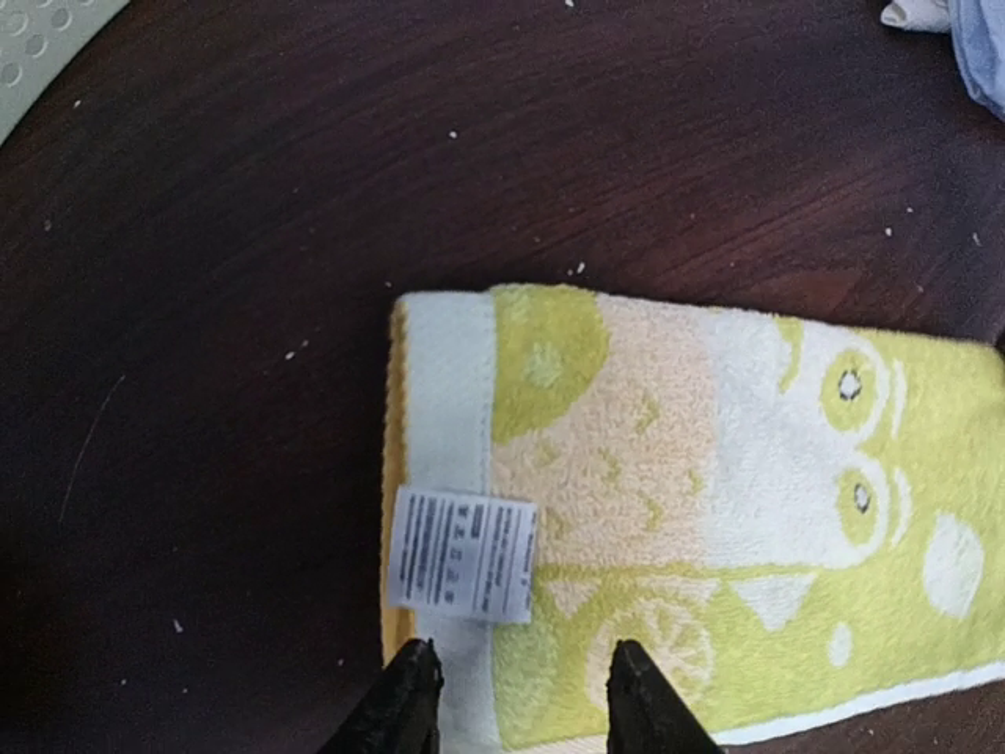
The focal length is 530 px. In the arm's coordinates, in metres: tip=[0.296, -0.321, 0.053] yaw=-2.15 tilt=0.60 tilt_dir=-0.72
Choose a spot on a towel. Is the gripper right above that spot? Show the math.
Towel: pixel (770, 494)
Going straight down, the gripper lands at: (510, 628)
Offset right in the image ≈ 0.072 m
Offset up in the image ≈ 0.032 m
Image right, in the arm's axes = (cos(yaw), sin(yaw)) = (cos(-2.15), sin(-2.15)) = (-0.547, -0.837)
Image up, in the arm's axes = (-sin(yaw), cos(yaw)) = (0.837, -0.547)
Move = offset right · image right + offset up · image up = 0.072 · (-0.547, -0.837) + 0.032 · (0.837, -0.547) = (-0.013, -0.078) m
New position = tip + move = (0.296, -0.321) + (-0.013, -0.078) = (0.283, -0.399) m
Distance to move = √((-0.013)² + (-0.078)²) = 0.079 m
Lined up (within 0.02 m)? 0.079 ≥ 0.02, so no
